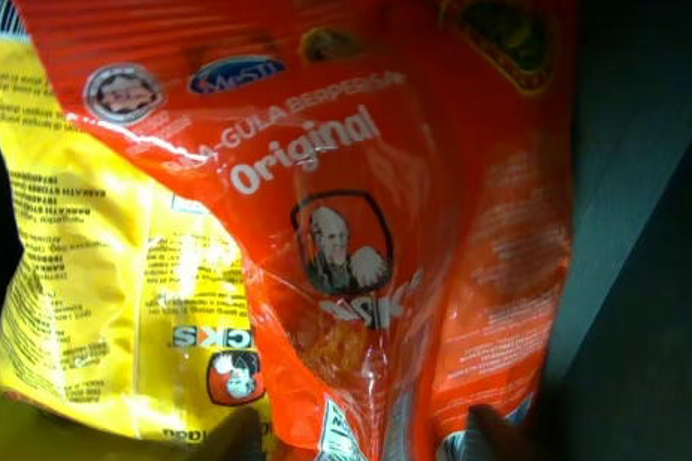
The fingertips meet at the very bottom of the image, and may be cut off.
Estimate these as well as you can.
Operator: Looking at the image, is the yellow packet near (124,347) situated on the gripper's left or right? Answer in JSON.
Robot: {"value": "left"}
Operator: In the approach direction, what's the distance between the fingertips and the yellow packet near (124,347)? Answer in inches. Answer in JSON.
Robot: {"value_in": 1.1}
